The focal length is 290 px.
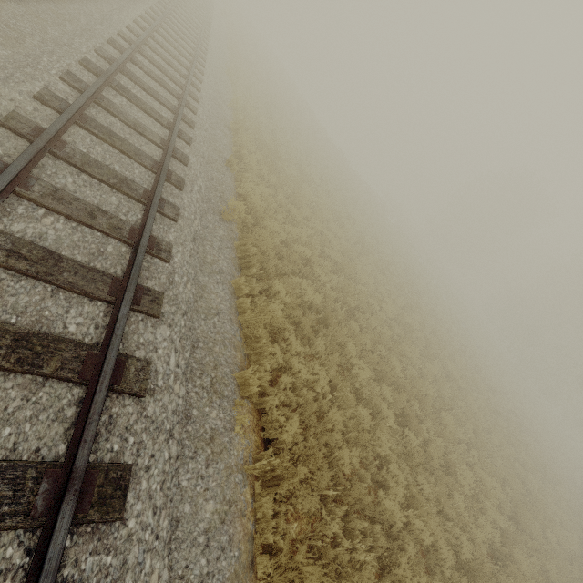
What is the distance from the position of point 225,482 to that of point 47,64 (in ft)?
24.8

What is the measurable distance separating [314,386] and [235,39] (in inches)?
1155

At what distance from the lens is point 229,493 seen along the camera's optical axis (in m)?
3.48

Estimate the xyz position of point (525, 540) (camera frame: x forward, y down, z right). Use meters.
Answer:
(9.69, 8.28, 7.77)

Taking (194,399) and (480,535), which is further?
(480,535)

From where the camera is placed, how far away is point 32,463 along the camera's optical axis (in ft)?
7.58

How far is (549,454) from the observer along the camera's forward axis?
20.8 metres

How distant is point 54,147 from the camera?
4203 mm

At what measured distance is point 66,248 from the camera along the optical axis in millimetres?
3566

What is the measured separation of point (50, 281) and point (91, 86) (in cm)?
441

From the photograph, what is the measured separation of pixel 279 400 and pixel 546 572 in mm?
11715

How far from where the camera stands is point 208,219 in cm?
641

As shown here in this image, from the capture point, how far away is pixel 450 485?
7910mm

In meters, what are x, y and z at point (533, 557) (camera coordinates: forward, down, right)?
(9.24, 8.45, 7.67)

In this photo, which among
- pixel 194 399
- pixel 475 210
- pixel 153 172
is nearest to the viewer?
pixel 194 399

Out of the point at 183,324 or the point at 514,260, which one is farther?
the point at 514,260

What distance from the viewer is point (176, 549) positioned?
9.27 ft

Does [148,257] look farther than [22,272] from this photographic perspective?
Yes

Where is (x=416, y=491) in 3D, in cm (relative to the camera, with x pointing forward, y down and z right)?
(615, 422, 264)

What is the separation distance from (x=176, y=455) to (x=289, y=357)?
124 inches

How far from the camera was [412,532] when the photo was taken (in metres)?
5.73

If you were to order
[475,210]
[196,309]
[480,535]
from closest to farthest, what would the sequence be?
[196,309]
[480,535]
[475,210]
